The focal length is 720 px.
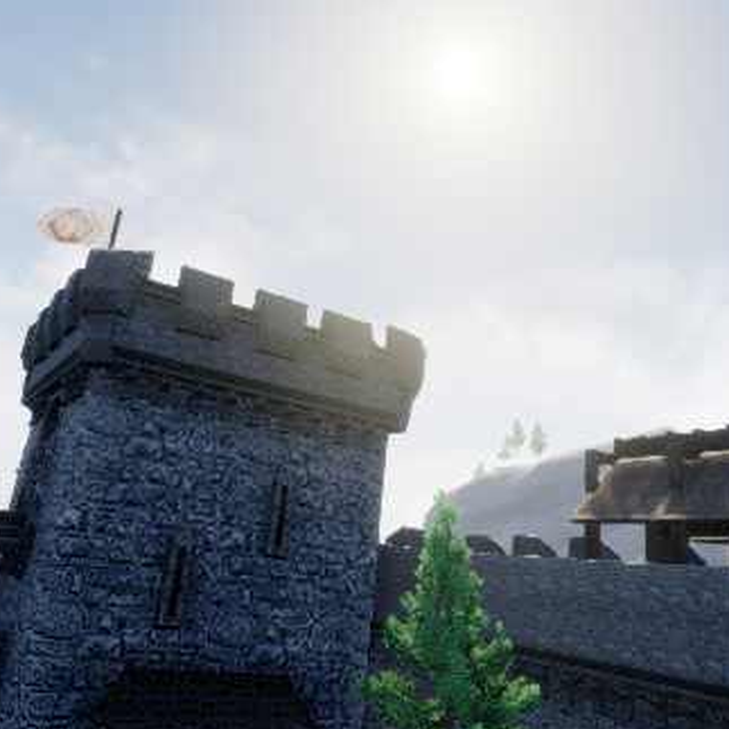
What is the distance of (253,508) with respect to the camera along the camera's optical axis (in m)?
22.0

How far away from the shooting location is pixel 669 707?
1946 centimetres

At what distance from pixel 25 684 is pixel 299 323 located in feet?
37.9

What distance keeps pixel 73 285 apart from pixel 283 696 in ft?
43.5

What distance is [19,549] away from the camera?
21.1m

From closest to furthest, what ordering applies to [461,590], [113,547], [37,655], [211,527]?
[461,590], [37,655], [113,547], [211,527]

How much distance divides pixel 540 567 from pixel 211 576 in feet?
32.6

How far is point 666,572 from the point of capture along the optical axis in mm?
19614

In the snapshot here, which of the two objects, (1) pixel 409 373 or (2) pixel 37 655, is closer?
(2) pixel 37 655

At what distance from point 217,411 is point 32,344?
9.37 metres

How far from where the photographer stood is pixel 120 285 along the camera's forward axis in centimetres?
1982

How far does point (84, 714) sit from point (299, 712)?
18.6ft

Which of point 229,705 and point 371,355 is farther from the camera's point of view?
point 371,355

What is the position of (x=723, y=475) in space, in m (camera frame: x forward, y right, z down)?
(20.17, 9.70, 2.91)

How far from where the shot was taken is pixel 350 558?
23.5 metres

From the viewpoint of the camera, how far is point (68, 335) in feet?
74.6

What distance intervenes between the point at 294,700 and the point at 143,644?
4.60 m

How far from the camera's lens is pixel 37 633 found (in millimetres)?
18602

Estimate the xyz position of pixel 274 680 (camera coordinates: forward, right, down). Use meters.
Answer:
(21.49, -2.53, 8.68)

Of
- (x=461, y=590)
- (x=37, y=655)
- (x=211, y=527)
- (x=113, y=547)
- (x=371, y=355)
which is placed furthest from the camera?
(x=371, y=355)

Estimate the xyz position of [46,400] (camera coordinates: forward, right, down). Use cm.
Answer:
(2579, -1123, 120)

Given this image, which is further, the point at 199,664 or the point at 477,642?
the point at 199,664

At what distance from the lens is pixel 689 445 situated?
21423mm
